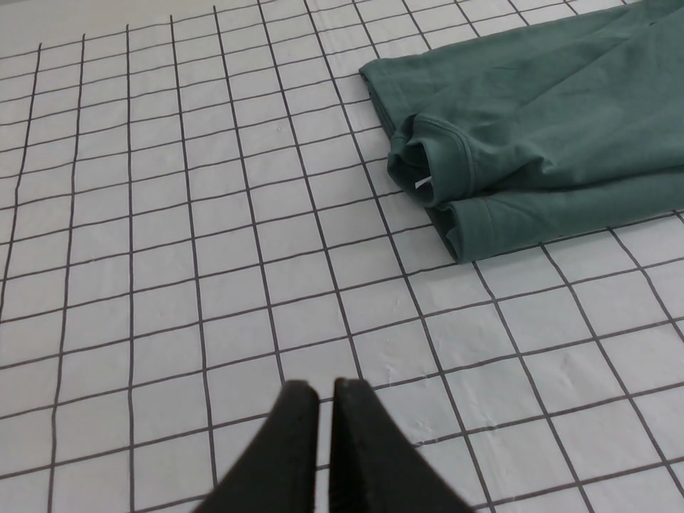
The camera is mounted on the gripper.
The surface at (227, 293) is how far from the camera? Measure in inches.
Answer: Depth: 17 inches.
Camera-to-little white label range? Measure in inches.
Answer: Close to 17 inches.
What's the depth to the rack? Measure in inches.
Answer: No rack in view, so I can't say.
